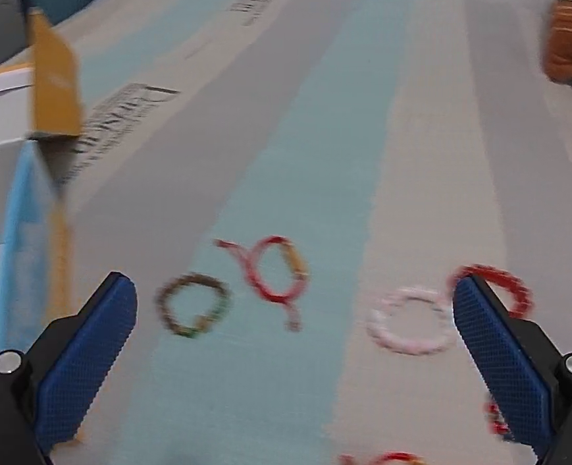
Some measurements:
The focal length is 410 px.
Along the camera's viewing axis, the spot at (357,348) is 31 cm out.
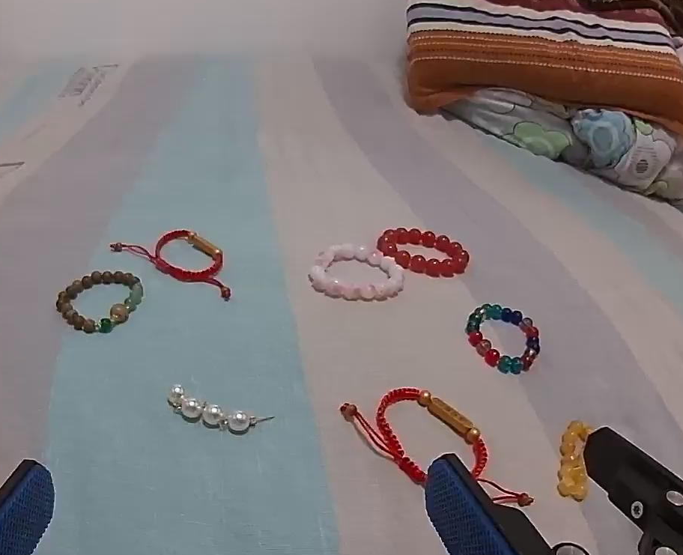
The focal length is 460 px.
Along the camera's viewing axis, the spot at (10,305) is 26 cm out.
